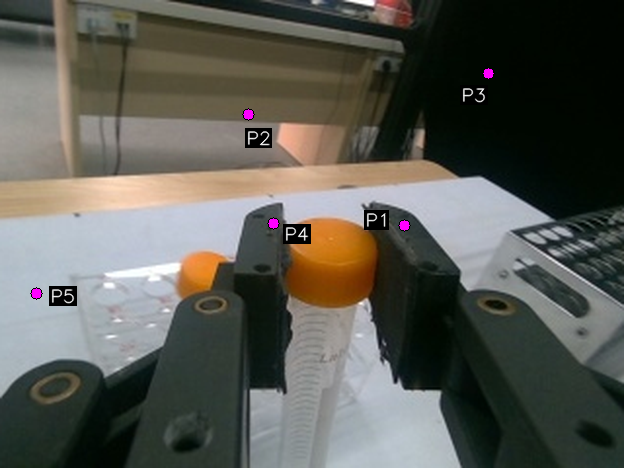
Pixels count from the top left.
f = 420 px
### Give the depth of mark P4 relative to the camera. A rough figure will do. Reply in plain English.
About 0.10 metres.

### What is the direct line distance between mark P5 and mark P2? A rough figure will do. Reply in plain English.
I'd say 1.50 metres.

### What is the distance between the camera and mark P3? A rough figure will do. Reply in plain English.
Somewhere near 1.33 metres.

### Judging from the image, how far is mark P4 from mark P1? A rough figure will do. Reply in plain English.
About 0.03 metres.

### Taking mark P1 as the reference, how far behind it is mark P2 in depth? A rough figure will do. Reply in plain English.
1.59 metres.

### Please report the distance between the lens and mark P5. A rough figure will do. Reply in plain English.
Around 0.27 metres.

